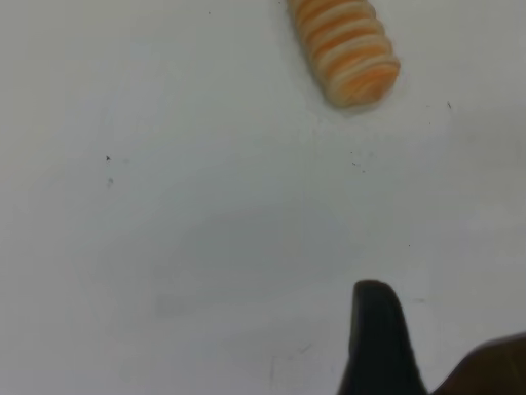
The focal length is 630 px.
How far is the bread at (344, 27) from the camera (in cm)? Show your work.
Real size: about 6.3 cm
Opposite edges: (305, 48), (375, 12)
Apparent size = sqrt((375 - 305)^2 + (48 - 12)^2) = 79 px
Depth = focal length * real size / apparent size = 630 * 6.3 / 79 = 50.2 cm
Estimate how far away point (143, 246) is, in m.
0.46
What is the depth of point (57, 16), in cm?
56.5
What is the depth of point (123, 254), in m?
0.46
